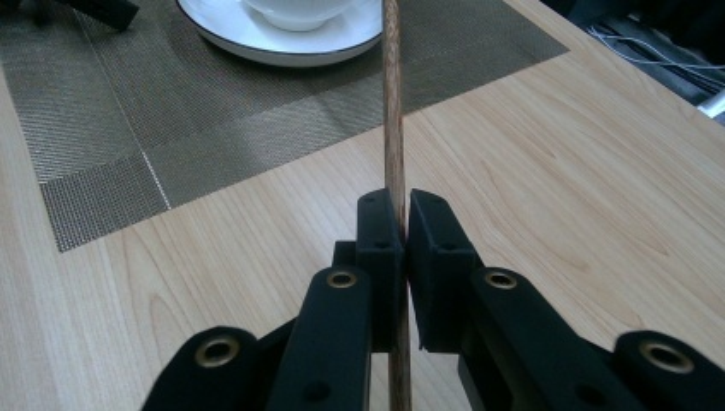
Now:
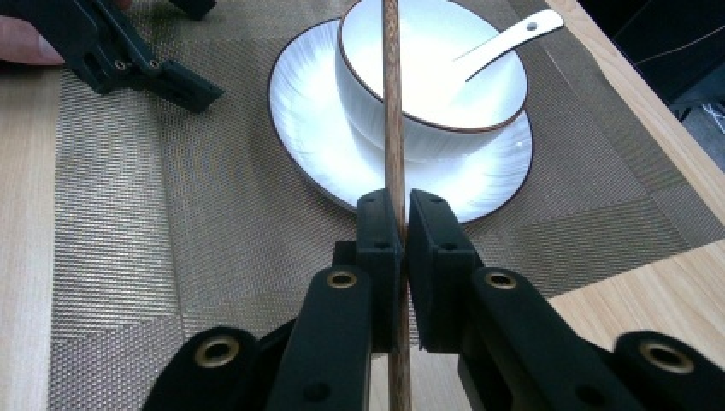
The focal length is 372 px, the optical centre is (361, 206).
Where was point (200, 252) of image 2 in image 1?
[148, 115]
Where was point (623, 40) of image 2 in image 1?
out of view
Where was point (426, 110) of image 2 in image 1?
out of view
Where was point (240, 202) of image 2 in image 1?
[173, 81]
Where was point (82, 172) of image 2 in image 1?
[31, 80]
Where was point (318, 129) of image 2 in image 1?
[225, 24]
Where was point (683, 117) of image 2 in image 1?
hidden
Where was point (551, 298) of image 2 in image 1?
[437, 103]
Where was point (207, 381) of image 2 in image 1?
on the gripper
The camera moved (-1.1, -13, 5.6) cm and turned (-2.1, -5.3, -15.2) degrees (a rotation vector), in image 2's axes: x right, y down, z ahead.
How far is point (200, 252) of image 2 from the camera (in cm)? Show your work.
In image 1: (148, 115)
Lens distortion: small
With the camera's turn undone = (148, 115) rotated by (2.1, 5.3, 15.2) degrees = (220, 58)
Disparity in y = 58 - 252 = -194 px
Pixels from centre = 58 - 206 = -148 px
Depth = (focal length * move down - pixels from centre * move ahead) / disparity = (372 * (-13) - (-148) * 5.6) / (-194) = (-4836 - (-828.8)) / (-194) = -4007.2 / (-194) = 20.7 cm
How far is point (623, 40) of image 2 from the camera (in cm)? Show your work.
In image 1: out of view, so can't triangulate
Depth by eye ~ 112.0 cm
